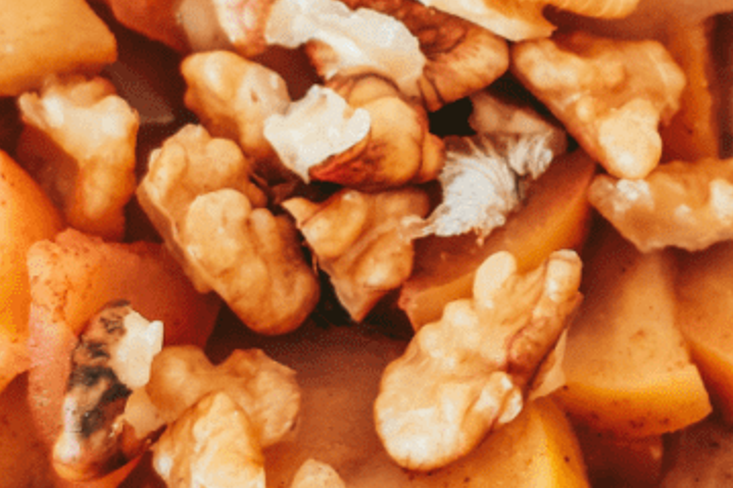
**Question:** how long is the chopped walnut at pixel 474,360
(Unit: centimetres) Just the number.
**Answer:** 2.1

